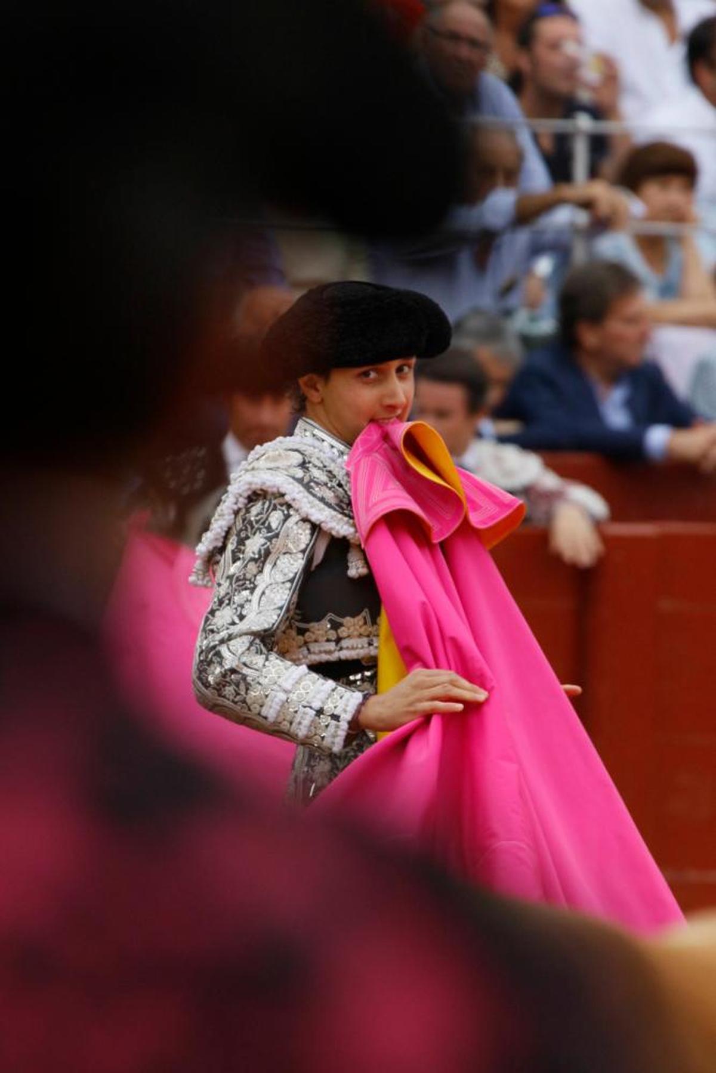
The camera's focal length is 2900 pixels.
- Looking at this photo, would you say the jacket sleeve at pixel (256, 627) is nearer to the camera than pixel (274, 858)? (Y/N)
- N
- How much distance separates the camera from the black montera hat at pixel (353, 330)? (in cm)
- 439 cm
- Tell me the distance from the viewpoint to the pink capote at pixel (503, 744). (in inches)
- 173 in
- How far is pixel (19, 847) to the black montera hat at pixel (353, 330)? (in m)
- 2.11 m
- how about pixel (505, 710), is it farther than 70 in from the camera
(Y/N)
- Y
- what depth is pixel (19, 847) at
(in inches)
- 94 in
